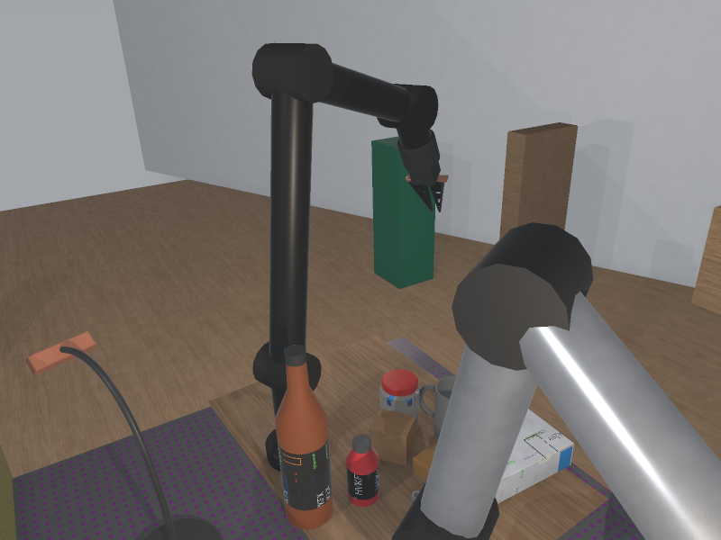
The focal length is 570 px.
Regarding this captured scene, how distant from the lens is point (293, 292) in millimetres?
877

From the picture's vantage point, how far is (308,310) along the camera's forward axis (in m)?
2.870

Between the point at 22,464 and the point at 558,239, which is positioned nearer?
the point at 558,239

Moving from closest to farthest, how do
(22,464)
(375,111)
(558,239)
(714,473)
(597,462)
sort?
(714,473) < (597,462) < (558,239) < (375,111) < (22,464)

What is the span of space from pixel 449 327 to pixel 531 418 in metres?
1.669

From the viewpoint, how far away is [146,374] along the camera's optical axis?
2.404m

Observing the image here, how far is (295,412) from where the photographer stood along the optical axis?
2.623ft

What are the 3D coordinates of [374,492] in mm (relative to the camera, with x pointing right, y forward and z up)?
(22, 911, -356)

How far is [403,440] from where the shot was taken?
3.184ft

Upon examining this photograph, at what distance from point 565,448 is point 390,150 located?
2060mm

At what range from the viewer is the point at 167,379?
2370 mm

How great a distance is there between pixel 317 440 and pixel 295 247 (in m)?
0.284

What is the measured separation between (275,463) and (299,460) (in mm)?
184

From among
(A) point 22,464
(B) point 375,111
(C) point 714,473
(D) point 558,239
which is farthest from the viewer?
(A) point 22,464

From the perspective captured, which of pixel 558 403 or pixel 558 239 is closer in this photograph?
pixel 558 403

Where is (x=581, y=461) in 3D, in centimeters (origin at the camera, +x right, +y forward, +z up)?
(72.9, 187.9, -63.1)

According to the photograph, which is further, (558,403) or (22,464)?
(22,464)

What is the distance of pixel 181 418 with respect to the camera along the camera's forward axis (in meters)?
1.126

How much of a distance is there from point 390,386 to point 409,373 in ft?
0.173

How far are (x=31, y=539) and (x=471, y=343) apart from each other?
0.801 m

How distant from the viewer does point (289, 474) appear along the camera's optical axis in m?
0.838

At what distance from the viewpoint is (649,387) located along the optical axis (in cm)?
40.5

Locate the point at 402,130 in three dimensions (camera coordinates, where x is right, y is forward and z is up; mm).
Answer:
(76, 1030, 253)
